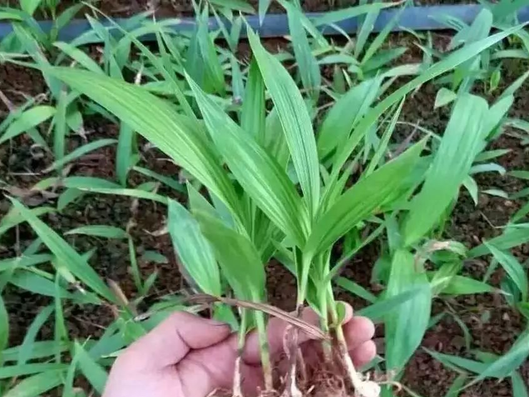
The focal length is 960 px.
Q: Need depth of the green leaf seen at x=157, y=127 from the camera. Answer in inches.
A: ~20.0 inches
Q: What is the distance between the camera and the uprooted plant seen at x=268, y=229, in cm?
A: ~57.0 centimeters
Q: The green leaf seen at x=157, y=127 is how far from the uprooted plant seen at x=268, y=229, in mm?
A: ~99 millimeters
